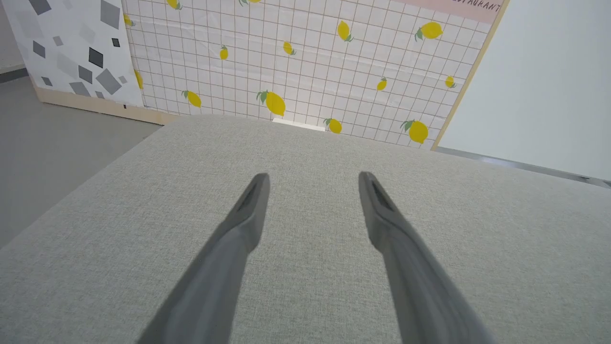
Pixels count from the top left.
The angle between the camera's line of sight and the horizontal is 37 degrees.
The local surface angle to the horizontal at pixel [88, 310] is 0 degrees.
